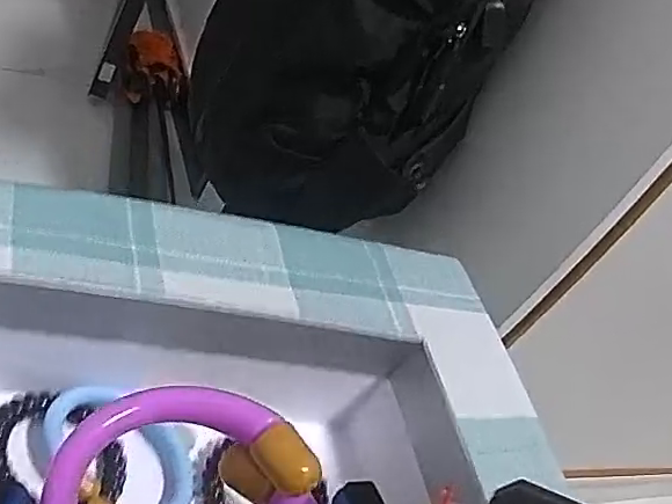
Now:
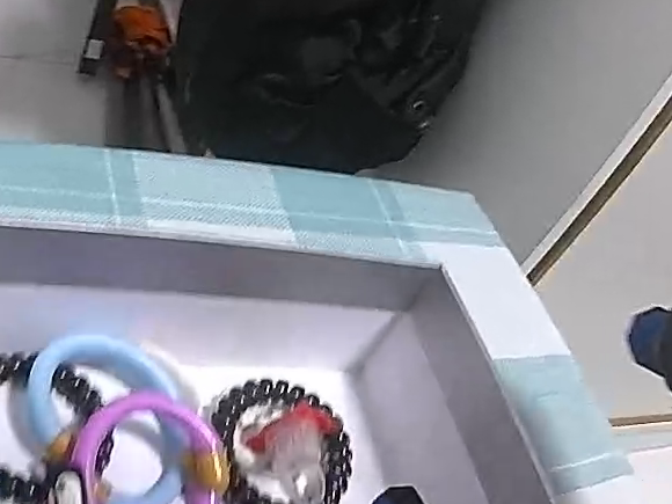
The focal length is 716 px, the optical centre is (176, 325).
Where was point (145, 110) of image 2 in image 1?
[152, 136]
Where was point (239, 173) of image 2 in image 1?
[247, 228]
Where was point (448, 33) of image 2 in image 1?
[452, 100]
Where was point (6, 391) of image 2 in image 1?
[29, 424]
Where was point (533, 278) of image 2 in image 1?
[509, 341]
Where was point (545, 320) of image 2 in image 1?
[515, 383]
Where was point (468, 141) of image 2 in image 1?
[462, 202]
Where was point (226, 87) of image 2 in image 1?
[237, 132]
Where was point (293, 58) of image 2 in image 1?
[303, 112]
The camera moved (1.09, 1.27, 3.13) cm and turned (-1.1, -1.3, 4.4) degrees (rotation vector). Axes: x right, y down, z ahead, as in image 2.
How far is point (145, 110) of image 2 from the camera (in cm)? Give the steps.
Match in image 1: (152, 136)
Lens distortion: too large to triangulate
Depth by eye: about 104.0 cm
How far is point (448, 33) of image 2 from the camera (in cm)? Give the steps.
Match in image 1: (452, 100)
Lens distortion: too large to triangulate
Depth by eye: about 44.7 cm
